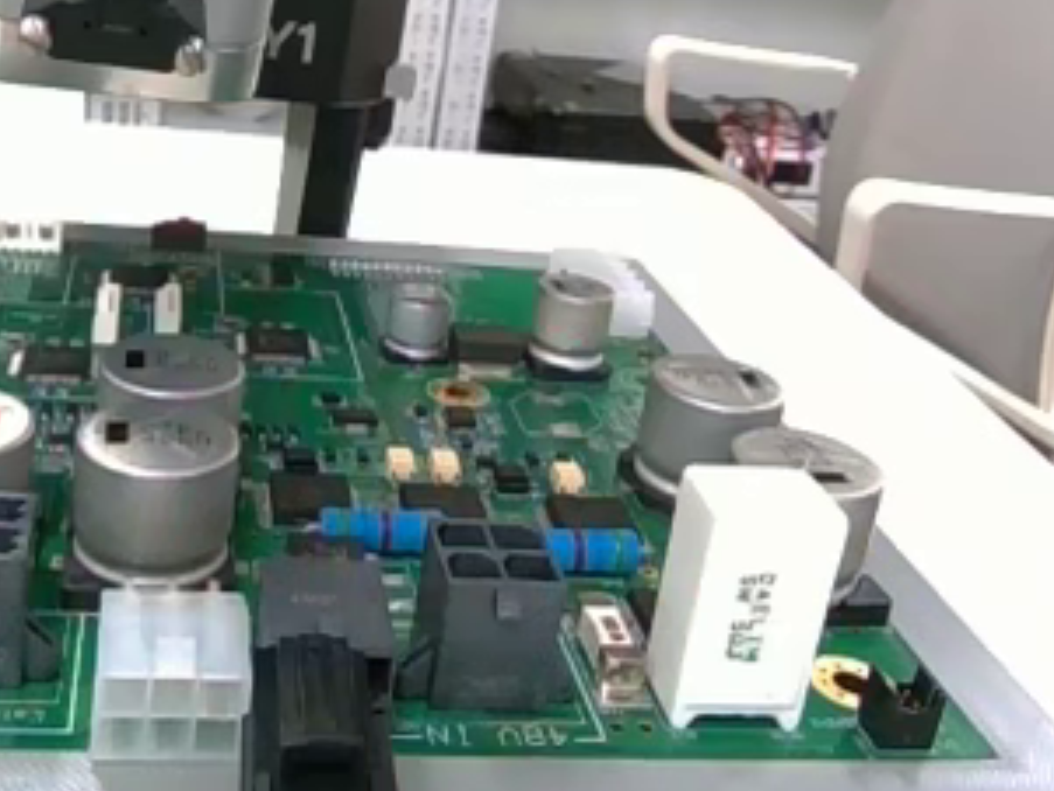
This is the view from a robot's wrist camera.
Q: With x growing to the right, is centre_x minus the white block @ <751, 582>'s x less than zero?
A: Yes
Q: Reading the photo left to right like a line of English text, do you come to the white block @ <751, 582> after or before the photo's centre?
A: After
